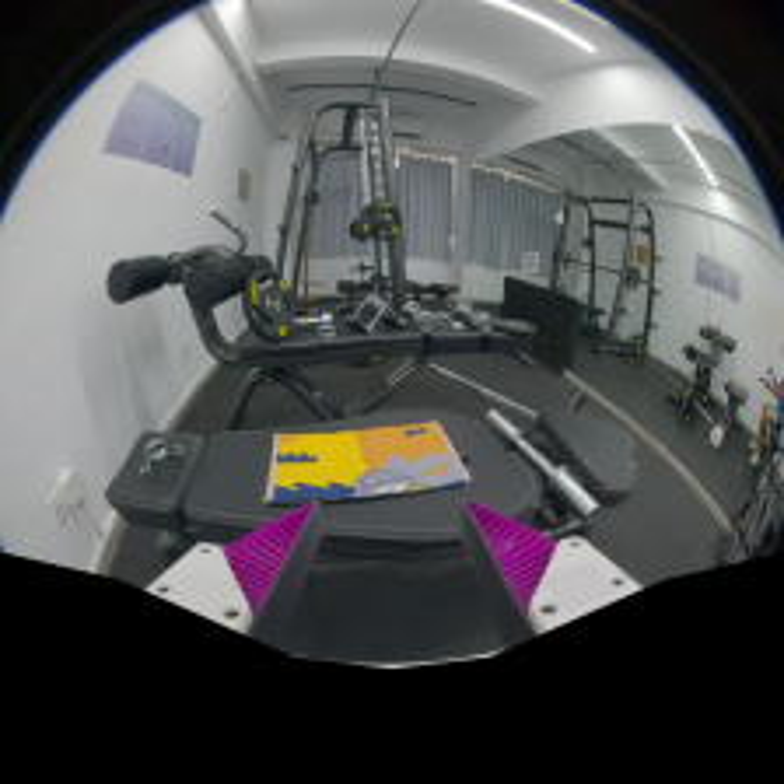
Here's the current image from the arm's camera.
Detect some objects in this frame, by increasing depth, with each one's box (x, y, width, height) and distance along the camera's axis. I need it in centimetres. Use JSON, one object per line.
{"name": "black weight bench", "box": [105, 410, 437, 146], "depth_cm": 47.0}
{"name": "black weight plate", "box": [242, 273, 52, 70], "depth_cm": 96.1}
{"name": "black weight bench", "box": [203, 315, 333, 115], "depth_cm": 96.8}
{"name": "black weight plate", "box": [357, 203, 45, 39], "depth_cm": 206.2}
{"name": "black flat panel", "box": [500, 276, 81, 98], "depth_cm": 248.8}
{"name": "gray curtain", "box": [308, 154, 144, 108], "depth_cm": 417.8}
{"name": "gray curtain", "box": [469, 168, 91, 108], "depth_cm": 457.6}

